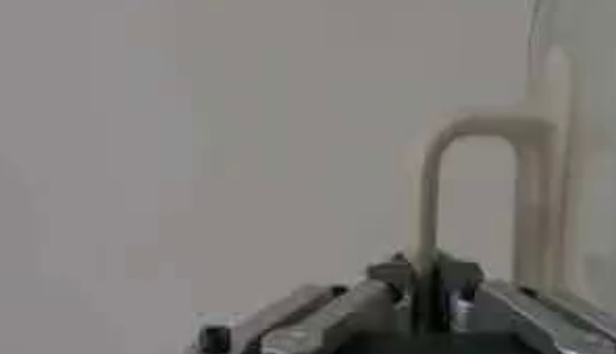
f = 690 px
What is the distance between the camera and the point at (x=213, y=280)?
Close to 64.2 centimeters.
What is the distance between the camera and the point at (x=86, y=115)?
Close to 62.2 centimeters.
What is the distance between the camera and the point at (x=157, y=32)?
Close to 59.5 centimeters.
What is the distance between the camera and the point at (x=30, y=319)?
Close to 68.4 centimeters.
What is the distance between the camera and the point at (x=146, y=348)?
Close to 67.1 centimeters.
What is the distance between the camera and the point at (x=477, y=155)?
Close to 56.4 centimeters.
